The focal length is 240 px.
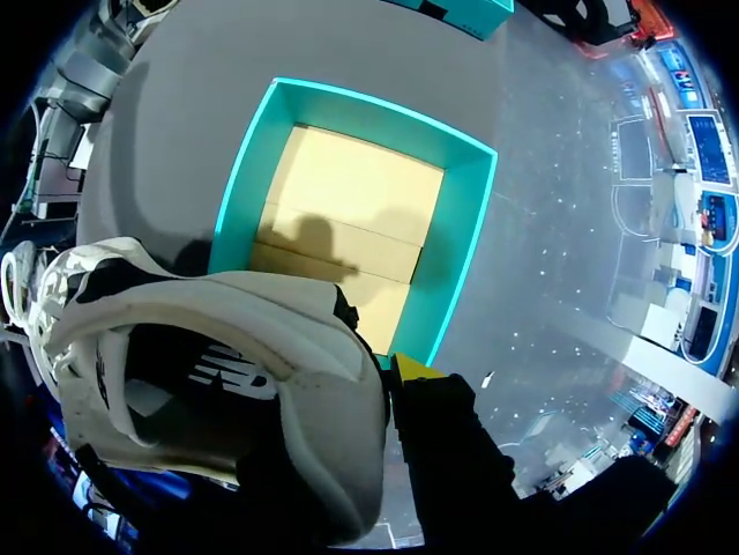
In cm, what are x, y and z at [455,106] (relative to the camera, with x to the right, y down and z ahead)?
(15.6, -30.9, 38.3)

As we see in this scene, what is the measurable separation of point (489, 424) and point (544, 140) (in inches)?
30.31

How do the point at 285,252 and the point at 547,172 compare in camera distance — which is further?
the point at 547,172

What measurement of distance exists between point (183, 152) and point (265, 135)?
0.763 feet

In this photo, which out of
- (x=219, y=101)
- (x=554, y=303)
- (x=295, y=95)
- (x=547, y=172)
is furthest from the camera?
(x=554, y=303)

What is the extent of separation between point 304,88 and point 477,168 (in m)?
0.249

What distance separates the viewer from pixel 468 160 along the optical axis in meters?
0.316

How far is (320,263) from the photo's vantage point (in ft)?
1.287

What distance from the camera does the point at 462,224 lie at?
0.312m

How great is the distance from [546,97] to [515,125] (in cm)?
19.1

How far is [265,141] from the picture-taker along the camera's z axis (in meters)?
0.264

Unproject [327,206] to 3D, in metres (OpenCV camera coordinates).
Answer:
(-0.076, -0.096, 0.378)

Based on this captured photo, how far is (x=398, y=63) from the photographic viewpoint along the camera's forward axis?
351 millimetres

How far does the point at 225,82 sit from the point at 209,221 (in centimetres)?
27.8

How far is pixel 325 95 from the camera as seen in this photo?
238mm

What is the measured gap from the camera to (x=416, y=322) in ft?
1.199

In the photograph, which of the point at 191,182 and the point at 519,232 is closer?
the point at 191,182

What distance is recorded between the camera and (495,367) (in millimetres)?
498

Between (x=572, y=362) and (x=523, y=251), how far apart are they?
500mm

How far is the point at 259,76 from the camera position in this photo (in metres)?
0.315

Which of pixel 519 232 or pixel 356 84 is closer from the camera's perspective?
pixel 356 84

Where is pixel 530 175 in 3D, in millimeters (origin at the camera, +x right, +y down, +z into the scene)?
(339, -199, 430)

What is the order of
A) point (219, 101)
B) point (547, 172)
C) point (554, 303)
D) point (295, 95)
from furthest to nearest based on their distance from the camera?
point (554, 303) → point (547, 172) → point (219, 101) → point (295, 95)
